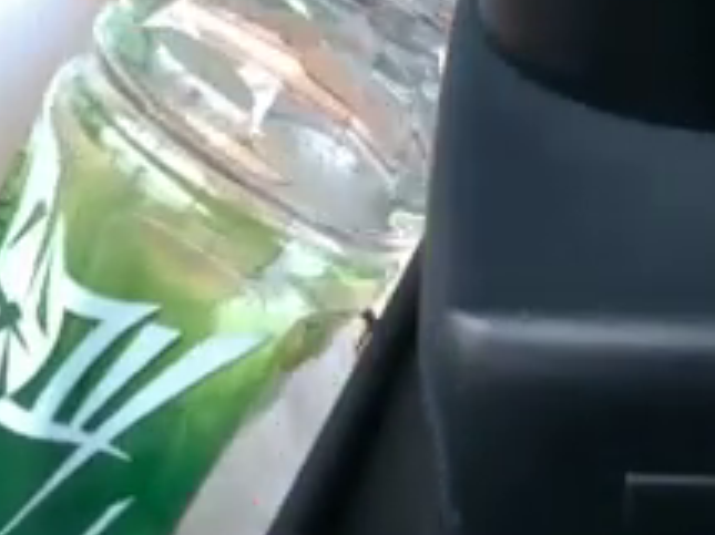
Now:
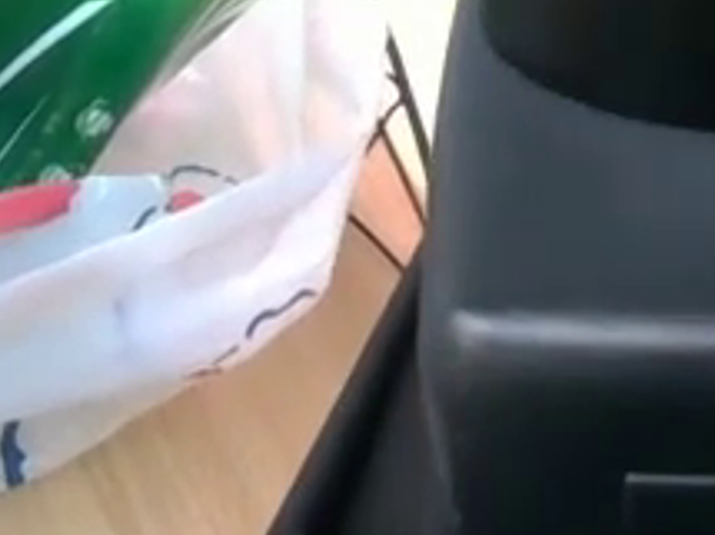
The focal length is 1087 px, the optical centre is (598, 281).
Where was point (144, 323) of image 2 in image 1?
out of view
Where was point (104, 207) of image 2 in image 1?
out of view
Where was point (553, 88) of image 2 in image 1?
on the gripper
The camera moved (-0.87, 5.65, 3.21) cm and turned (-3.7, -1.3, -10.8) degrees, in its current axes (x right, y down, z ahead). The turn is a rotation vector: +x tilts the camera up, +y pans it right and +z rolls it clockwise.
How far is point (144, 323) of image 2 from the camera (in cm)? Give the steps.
Same point in image 1: out of view, so can't triangulate
Estimated depth ≈ 19.1 cm
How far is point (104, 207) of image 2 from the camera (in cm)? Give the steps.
Same point in image 1: out of view, so can't triangulate
Estimated depth ≈ 18.4 cm
